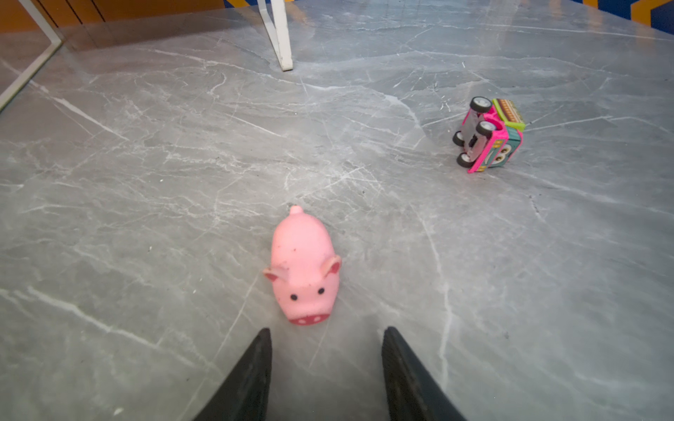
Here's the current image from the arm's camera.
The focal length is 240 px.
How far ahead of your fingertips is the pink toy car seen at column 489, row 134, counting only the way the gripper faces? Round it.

8 centimeters

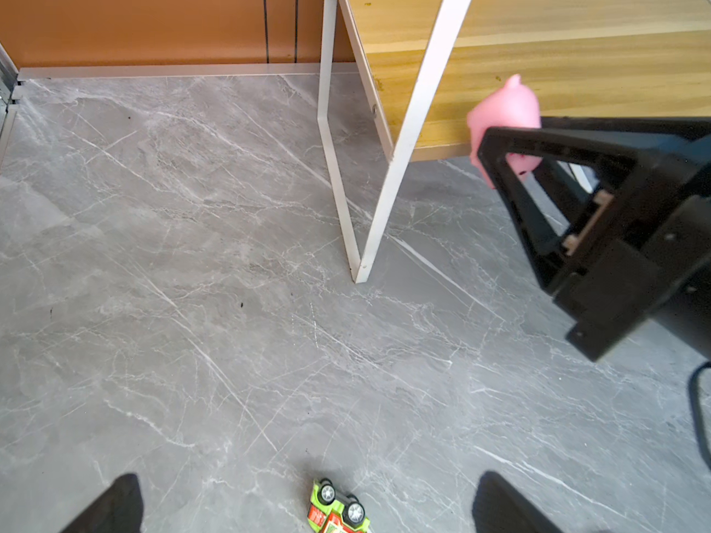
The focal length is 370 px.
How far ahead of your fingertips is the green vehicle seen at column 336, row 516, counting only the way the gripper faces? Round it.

10 centimeters

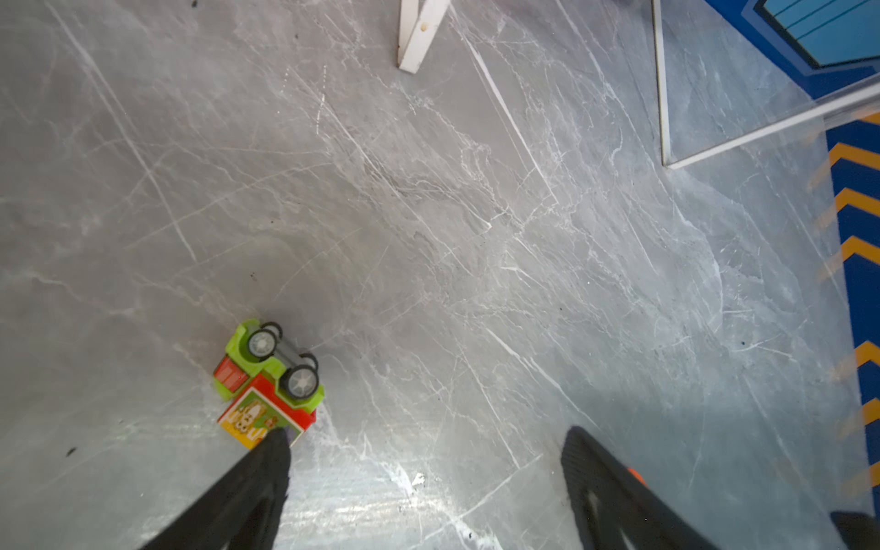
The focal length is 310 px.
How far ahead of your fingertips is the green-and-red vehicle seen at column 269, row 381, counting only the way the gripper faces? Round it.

3 centimeters

